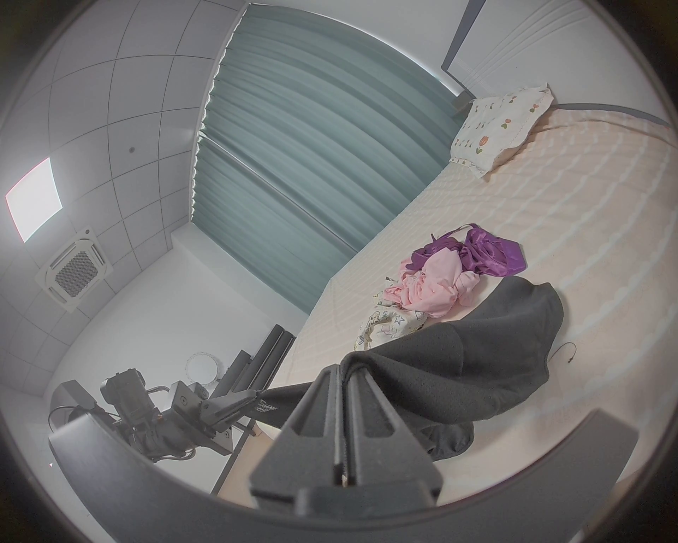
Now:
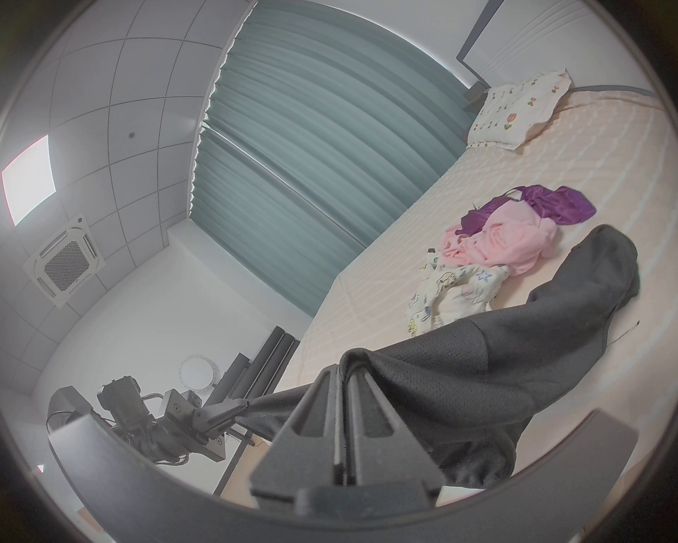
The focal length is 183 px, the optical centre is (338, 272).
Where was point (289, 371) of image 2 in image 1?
[282, 369]
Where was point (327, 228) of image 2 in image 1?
[320, 234]
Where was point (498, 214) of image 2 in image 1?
[430, 261]
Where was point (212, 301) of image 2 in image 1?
[215, 301]
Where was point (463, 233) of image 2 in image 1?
[410, 269]
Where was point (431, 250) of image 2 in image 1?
[387, 279]
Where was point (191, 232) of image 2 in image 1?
[193, 235]
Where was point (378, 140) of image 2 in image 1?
[366, 151]
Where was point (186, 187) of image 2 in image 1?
[188, 193]
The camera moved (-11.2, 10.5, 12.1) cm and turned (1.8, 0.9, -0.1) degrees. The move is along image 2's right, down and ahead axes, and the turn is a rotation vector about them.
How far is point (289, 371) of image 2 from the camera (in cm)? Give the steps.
Match in image 1: (282, 369)
Lens distortion: too large to triangulate
Depth ≈ 100.3 cm
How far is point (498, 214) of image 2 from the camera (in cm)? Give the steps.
Match in image 1: (430, 261)
Lens distortion: too large to triangulate
Depth ≈ 29.2 cm
